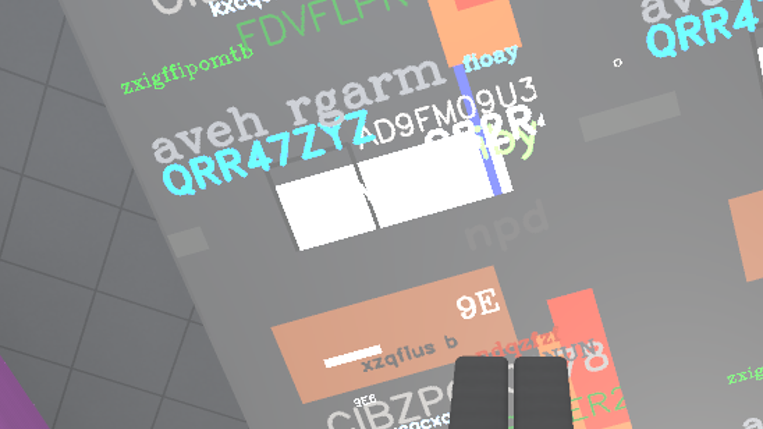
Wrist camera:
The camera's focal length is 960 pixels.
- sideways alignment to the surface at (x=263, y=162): 4 centimetres left
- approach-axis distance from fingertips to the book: 5 centimetres
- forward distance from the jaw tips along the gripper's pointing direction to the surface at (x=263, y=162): 5 centimetres
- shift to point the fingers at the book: 1 centimetre right, then 2 centimetres up
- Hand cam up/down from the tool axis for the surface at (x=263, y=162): Up
